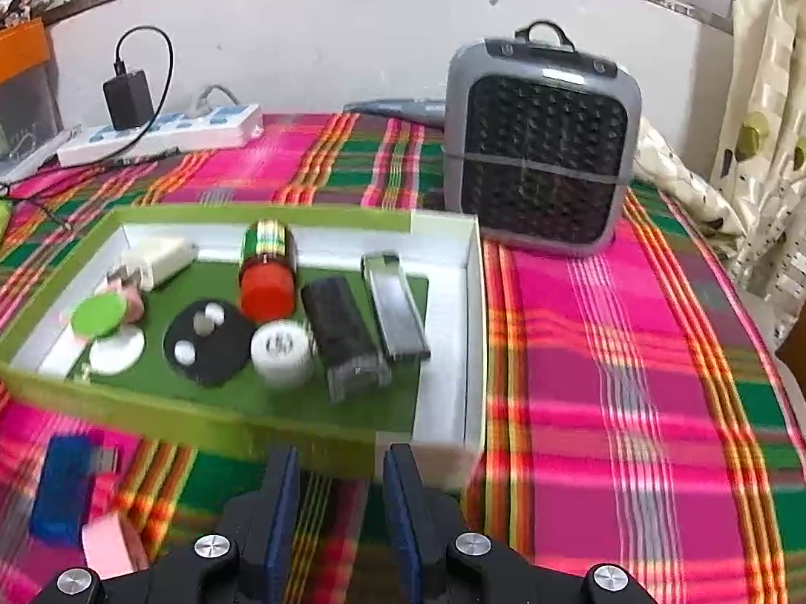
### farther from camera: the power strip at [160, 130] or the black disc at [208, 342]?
power strip

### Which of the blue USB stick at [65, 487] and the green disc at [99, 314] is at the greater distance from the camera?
green disc

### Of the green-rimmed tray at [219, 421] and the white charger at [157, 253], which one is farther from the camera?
white charger

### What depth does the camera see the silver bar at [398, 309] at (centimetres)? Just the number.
22.6

